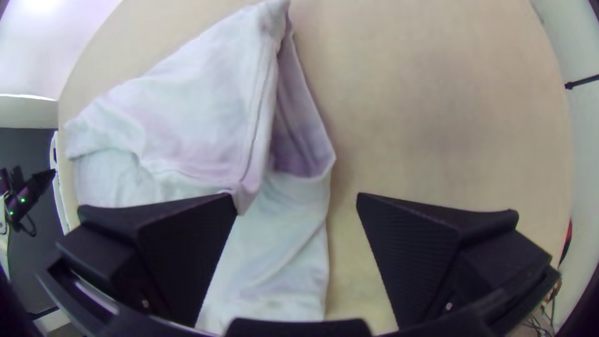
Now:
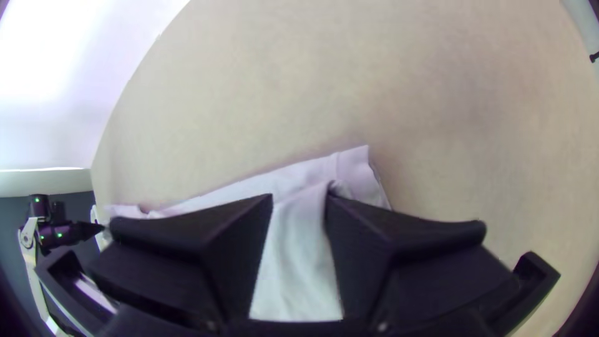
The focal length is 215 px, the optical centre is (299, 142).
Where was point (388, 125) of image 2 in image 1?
[319, 15]
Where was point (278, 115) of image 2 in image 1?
[237, 7]
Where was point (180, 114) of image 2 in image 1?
[160, 16]
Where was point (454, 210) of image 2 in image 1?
[374, 89]
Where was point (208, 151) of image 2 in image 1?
[174, 39]
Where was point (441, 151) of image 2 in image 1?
[363, 38]
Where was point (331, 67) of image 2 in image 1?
out of view
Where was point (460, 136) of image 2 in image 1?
[382, 31]
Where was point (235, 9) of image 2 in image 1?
out of view
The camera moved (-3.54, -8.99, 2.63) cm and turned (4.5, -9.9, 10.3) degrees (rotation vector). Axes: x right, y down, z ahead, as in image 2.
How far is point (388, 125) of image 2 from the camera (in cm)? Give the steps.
In image 1: (319, 15)
Lens distortion: too large to triangulate
Estimated depth ~ 14.1 cm
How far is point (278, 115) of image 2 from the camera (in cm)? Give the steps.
In image 1: (237, 7)
Lens distortion: too large to triangulate
Estimated depth ~ 17.6 cm
